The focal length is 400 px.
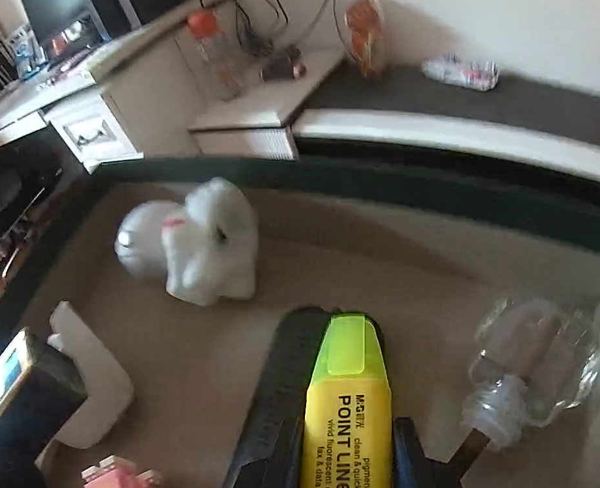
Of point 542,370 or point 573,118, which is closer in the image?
point 542,370

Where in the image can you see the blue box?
(8, 399)

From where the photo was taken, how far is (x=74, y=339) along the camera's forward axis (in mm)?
146

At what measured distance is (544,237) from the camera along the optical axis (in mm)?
127

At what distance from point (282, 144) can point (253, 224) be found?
77.7cm

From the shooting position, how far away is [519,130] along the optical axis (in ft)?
2.340

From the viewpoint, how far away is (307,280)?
0.186m

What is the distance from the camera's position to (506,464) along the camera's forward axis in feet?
0.356

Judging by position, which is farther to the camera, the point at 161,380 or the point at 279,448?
the point at 161,380

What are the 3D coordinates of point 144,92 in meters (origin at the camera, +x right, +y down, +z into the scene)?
(-0.377, -0.383, 0.879)

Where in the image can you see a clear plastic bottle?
[534,367]

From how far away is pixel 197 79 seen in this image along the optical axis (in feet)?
3.319

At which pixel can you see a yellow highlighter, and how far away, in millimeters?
[346, 471], 92 millimeters

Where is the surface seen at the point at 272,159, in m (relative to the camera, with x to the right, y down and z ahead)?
(-0.012, -0.036, 0.170)

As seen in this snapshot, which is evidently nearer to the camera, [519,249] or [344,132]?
[519,249]

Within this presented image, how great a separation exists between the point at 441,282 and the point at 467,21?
96.9cm

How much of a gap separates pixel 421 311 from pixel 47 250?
208 millimetres

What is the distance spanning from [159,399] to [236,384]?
40 mm

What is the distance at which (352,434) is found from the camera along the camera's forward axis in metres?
0.099

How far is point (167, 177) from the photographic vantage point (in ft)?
0.689
